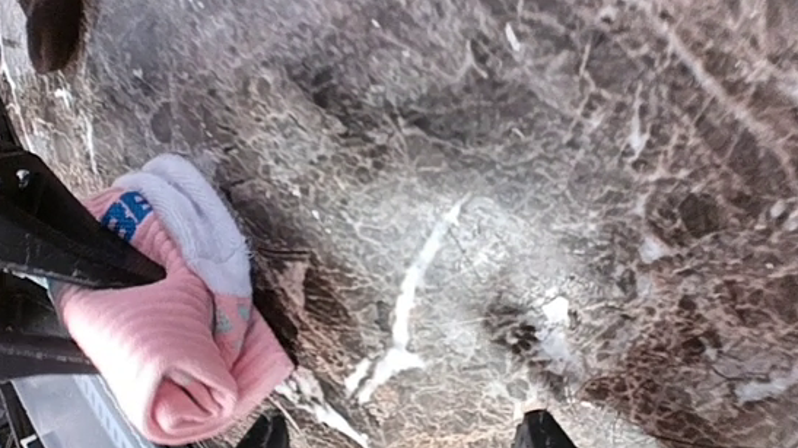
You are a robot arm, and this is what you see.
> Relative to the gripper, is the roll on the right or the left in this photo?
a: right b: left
b
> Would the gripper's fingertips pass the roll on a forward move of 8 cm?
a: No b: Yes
b
